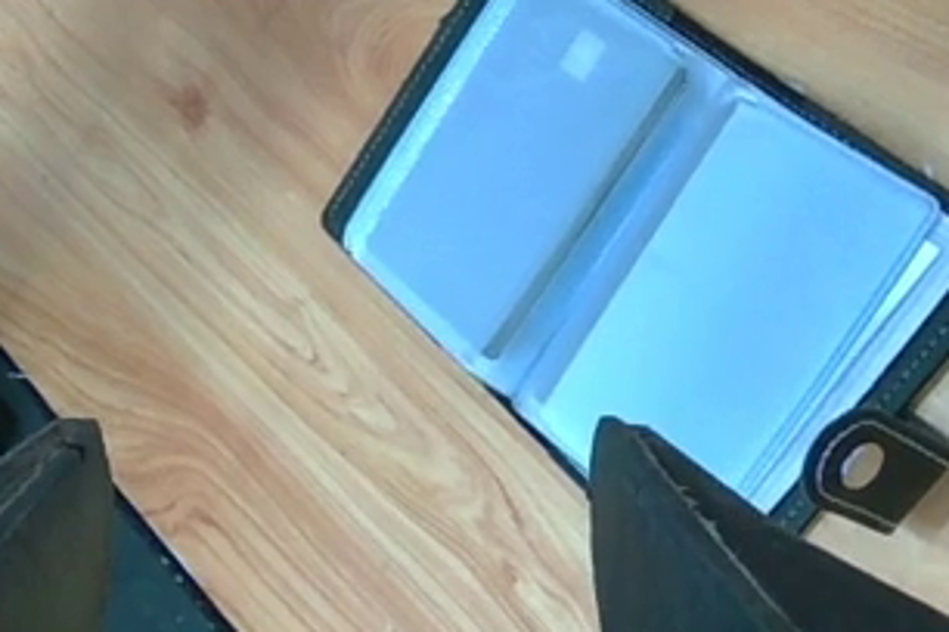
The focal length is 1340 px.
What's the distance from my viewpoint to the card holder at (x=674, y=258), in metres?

Roughly 0.307 metres.

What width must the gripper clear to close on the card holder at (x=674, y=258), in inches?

Close to 3.9 inches.

